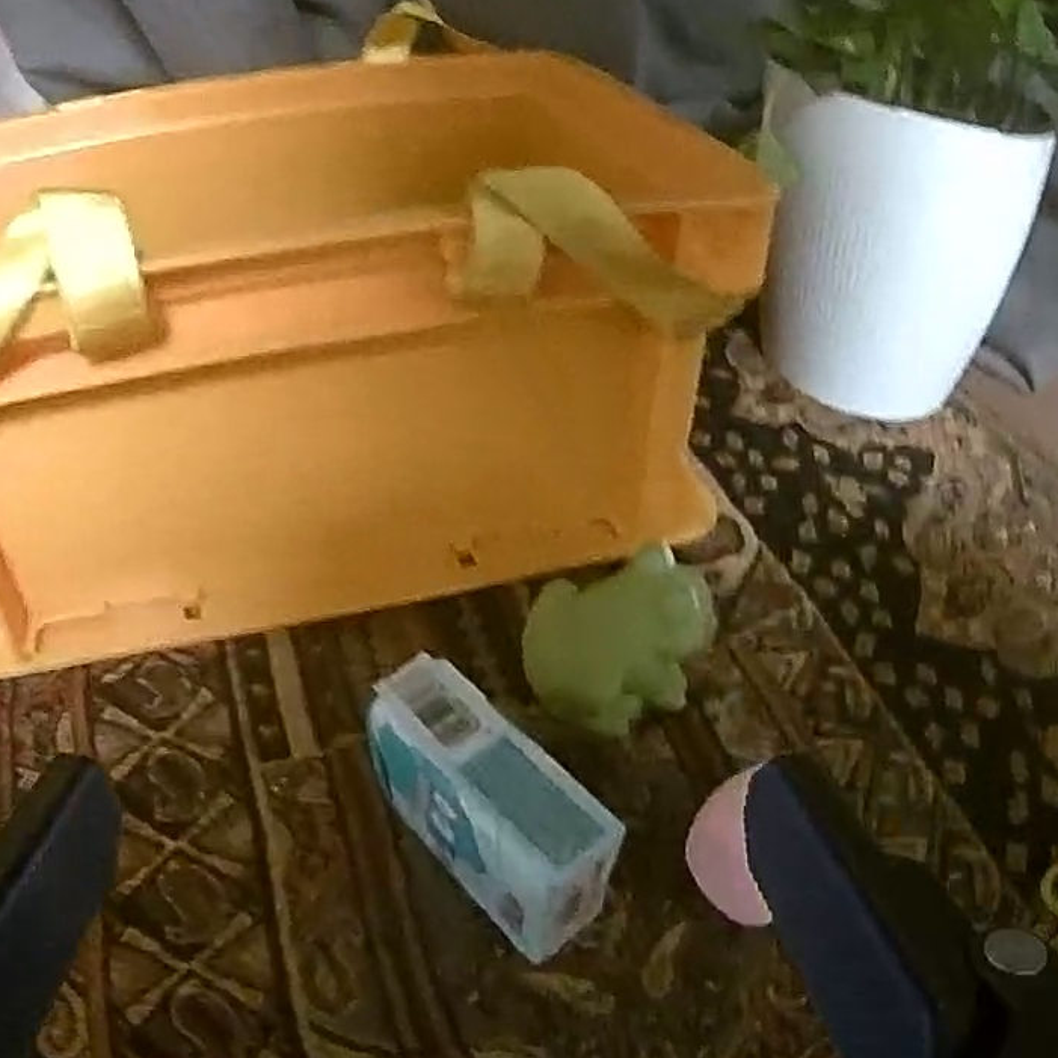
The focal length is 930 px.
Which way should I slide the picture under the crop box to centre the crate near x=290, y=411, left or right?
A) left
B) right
B
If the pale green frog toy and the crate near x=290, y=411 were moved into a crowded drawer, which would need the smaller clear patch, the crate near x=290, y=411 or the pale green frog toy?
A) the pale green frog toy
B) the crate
A
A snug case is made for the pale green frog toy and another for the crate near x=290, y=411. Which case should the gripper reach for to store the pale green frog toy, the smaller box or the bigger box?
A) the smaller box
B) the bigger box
A
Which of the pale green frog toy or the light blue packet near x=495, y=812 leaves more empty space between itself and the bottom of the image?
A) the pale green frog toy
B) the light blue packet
A
